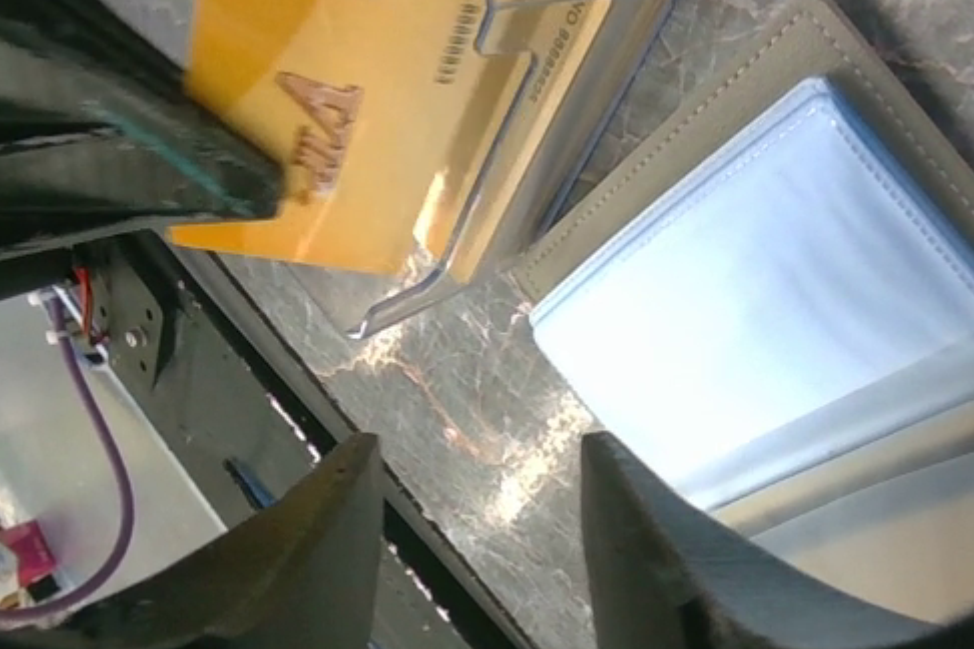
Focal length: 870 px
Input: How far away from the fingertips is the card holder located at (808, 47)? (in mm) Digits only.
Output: 101
